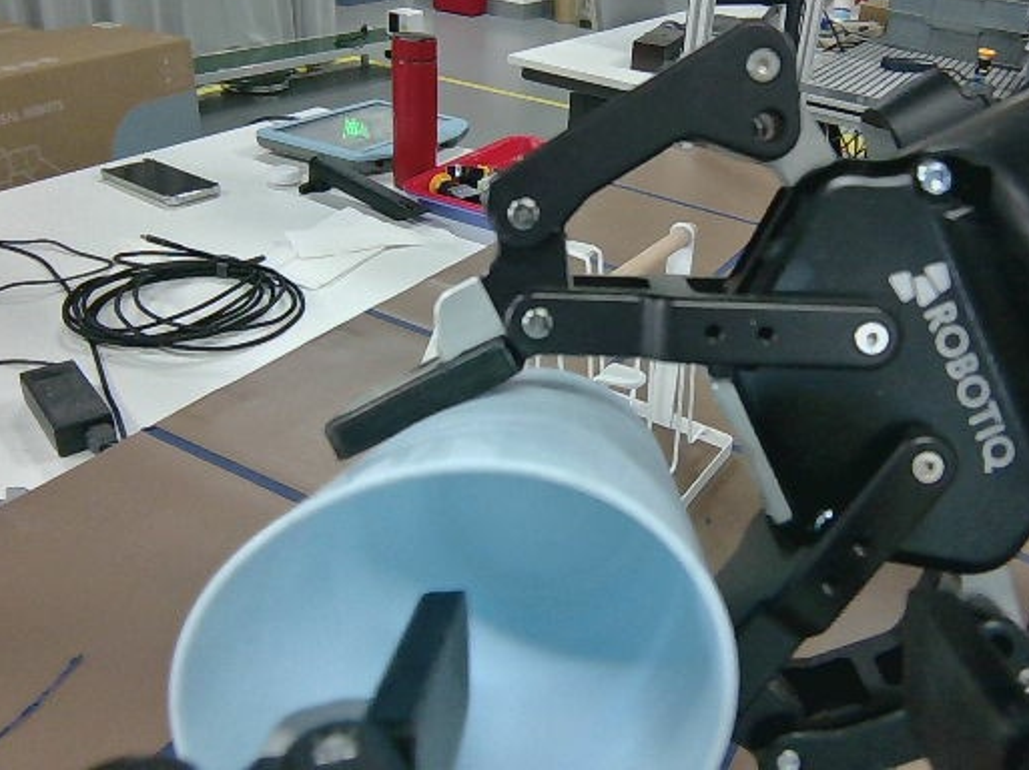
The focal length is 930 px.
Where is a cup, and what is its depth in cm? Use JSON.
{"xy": [530, 500], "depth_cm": 19.5}
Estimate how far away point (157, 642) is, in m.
0.521
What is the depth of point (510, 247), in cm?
16.3
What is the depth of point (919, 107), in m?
0.194
